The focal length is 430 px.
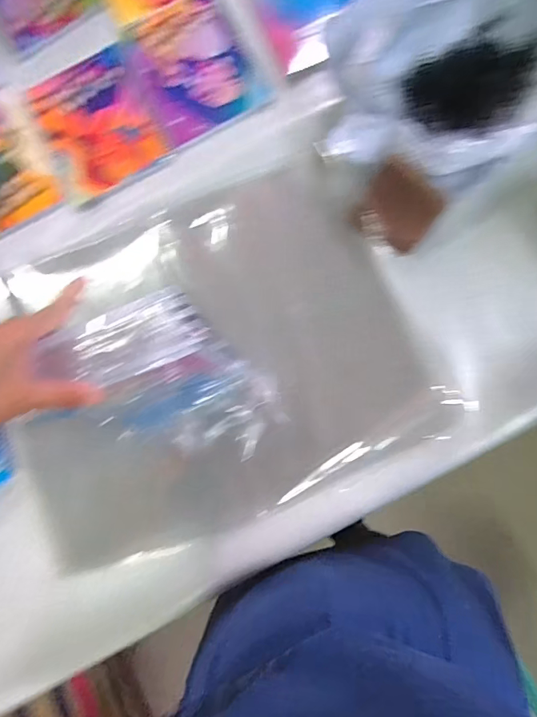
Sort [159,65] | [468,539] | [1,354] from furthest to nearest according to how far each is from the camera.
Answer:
[468,539] > [159,65] > [1,354]

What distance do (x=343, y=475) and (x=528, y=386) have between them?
0.785ft

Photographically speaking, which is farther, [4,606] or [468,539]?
[468,539]

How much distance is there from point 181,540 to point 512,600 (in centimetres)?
123.3

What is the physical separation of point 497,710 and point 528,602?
1.32 meters

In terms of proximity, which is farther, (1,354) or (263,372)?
(263,372)

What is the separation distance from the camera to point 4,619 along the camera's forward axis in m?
0.50

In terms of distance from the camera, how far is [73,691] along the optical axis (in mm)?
905

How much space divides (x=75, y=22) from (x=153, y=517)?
686 mm

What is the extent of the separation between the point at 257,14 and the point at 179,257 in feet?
1.14

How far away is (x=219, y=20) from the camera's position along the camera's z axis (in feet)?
1.91

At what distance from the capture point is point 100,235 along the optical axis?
568 millimetres

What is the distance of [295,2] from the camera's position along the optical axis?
1.855ft

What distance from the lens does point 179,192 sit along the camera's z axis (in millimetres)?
563

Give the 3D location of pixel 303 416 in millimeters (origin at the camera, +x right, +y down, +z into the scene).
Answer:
(43, 71, 521)

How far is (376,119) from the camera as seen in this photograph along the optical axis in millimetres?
497

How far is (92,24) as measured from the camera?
59.9 centimetres

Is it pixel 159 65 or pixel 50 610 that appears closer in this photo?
pixel 50 610

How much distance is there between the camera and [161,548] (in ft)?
1.64

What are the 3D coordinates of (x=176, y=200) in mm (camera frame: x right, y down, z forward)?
(-121, -208, 561)

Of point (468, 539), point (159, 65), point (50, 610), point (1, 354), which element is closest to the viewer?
point (1, 354)

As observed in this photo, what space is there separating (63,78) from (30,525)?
1.952 feet

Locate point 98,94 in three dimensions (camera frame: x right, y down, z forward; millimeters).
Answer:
(-235, -365, 588)
